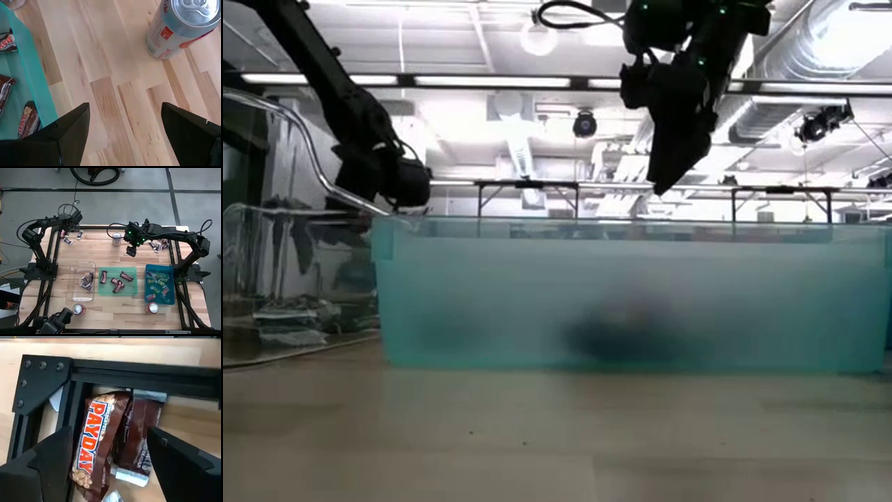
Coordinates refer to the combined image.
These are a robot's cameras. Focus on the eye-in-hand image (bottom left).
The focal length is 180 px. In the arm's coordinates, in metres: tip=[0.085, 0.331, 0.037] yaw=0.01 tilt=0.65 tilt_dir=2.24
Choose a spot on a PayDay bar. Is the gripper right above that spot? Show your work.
PayDay bar: at (93, 442)
Going straight down, the gripper lands at: (127, 434)
Gap right in the picture ≈ -0.024 m
Gap up in the picture ≈ -0.006 m
Picture right, in the arm's axes = (cos(yaw), sin(yaw)) = (cos(0.01), sin(0.01)) = (1.000, 0.010)
Picture up, in the arm's axes = (-sin(yaw), cos(yaw)) = (-0.010, 1.000)
Move = gap right * picture right + gap up * picture up = -0.024 * (1.000, 0.010) + (-0.006) * (-0.010, 1.000) = (-0.024, -0.006) m
Target = tip + move = (0.085, 0.331) + (-0.024, -0.006) = (0.061, 0.325) m
Length of the move = sqrt((-0.024)^2 + (-0.006)^2) = 0.025 m
Lined up (within 0.02 m)? 0.025 >= 0.02, so no
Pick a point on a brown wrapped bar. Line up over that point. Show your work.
Brown wrapped bar: at (139, 438)
Going straight down, the gripper lands at: (127, 434)
Gap right in the picture ≈ 0.009 m
Gap up in the picture ≈ -0.003 m
Picture right, in the arm's axes = (cos(yaw), sin(yaw)) = (cos(0.01), sin(0.01)) = (1.000, 0.010)
Picture up, in the arm's axes = (-sin(yaw), cos(yaw)) = (-0.010, 1.000)
Move = gap right * picture right + gap up * picture up = 0.009 * (1.000, 0.010) + (-0.003) * (-0.010, 1.000) = (0.009, -0.003) m
Target = tip + move = (0.085, 0.331) + (0.009, -0.003) = (0.094, 0.328) m
Length of the move = sqrt(0.009^2 + (-0.003)^2) = 0.009 m
Lined up to begin with (within 0.02 m)? 0.009 < 0.02, so yes
